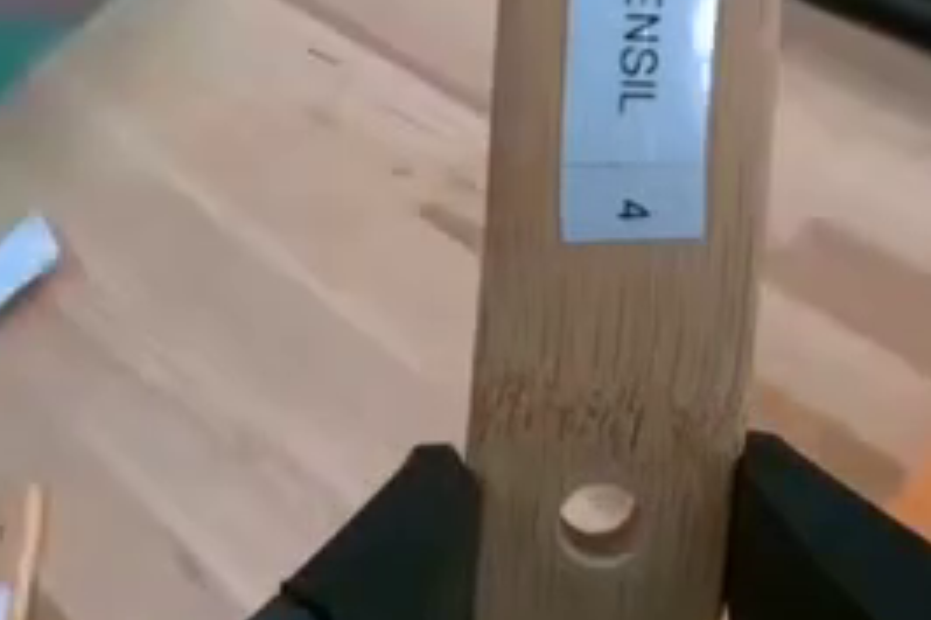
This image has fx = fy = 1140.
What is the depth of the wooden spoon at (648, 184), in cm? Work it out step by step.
Physical span: about 2.3 cm
Edge pixels: (493, 174), (765, 193)
Span in pixels = sqrt((765 - 493)^2 + (193 - 174)^2) = 273 px
Depth = focal length * physical span / span in pixels = 1140 * 2.3 / 273 = 9.6 cm
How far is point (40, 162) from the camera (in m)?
0.470
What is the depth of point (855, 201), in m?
0.357
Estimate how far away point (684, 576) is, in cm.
9.8
